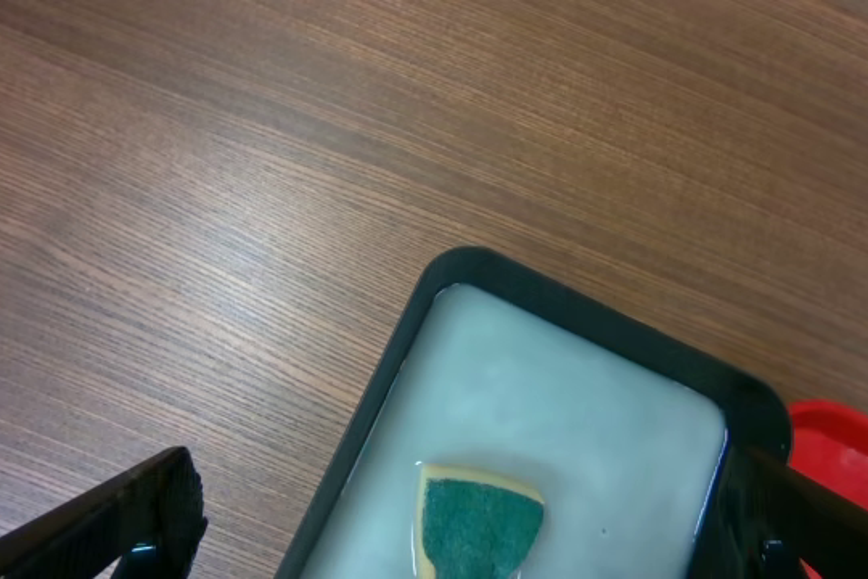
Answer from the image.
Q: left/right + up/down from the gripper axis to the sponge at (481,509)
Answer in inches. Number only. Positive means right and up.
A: 0.4, -4.3
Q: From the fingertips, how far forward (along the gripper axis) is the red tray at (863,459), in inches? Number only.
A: 5.5
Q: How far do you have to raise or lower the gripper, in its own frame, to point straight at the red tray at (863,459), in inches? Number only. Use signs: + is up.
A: -5.2
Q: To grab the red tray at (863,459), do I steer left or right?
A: right
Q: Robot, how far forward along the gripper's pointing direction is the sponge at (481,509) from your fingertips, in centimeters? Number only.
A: 8.9
